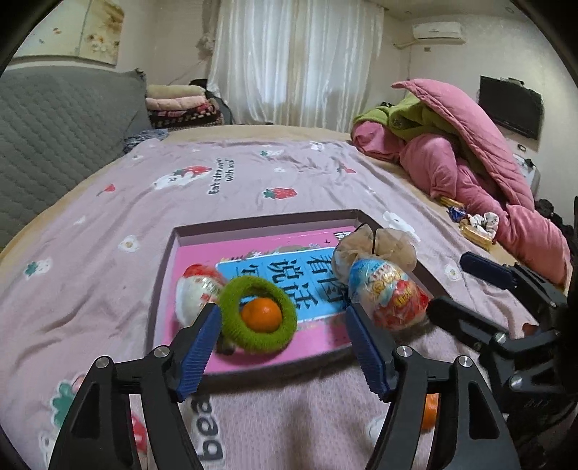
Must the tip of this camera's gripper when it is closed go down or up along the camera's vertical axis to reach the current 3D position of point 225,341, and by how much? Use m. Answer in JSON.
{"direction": "down", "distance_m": 0.050}

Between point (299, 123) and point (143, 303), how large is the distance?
2.837 m

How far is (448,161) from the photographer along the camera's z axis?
1.630ft

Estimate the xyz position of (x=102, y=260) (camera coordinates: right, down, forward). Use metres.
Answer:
(-0.268, 0.018, 0.245)

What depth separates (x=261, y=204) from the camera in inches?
16.92

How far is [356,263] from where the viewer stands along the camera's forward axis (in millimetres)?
195

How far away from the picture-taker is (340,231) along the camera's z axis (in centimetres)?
35.5

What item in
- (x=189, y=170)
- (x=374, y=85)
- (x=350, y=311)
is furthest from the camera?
(x=374, y=85)

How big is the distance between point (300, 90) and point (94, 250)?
9.166 feet

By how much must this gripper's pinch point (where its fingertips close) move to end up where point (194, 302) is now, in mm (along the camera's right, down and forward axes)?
(-76, 10, 41)

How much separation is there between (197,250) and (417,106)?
941 mm

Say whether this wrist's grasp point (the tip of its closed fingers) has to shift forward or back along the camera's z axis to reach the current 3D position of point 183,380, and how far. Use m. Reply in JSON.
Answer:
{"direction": "back", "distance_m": 0.066}

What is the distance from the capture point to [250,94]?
2.164m

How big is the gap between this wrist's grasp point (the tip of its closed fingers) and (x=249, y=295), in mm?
79

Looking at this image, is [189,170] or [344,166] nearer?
[189,170]

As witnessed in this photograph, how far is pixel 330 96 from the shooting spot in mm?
2379

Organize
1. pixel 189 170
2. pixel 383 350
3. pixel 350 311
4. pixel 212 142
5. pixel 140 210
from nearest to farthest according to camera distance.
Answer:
pixel 383 350 → pixel 350 311 → pixel 140 210 → pixel 189 170 → pixel 212 142

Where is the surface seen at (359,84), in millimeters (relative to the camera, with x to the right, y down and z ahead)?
(1002, -2213, 2303)

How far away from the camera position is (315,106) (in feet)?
7.939

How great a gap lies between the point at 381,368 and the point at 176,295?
0.584 ft

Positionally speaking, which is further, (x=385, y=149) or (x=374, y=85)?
(x=374, y=85)

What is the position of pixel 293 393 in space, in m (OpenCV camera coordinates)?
(0.007, 0.117, 0.153)

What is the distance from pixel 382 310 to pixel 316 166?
57.2 centimetres

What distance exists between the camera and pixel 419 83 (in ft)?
1.701

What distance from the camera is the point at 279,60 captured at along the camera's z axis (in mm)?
1967

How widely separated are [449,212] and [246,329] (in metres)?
0.612

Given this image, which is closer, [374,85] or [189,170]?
[189,170]
